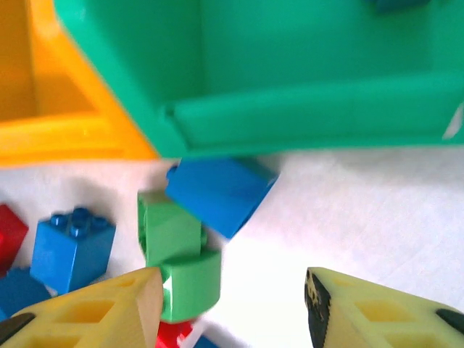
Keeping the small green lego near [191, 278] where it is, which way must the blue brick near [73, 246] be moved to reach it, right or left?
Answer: right
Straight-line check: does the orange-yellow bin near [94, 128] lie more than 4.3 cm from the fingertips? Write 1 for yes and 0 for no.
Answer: 1
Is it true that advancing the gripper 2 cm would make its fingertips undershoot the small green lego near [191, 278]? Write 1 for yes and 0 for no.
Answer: 1
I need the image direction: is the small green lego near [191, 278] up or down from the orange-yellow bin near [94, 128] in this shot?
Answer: down
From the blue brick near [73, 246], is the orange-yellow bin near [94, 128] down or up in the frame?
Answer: up
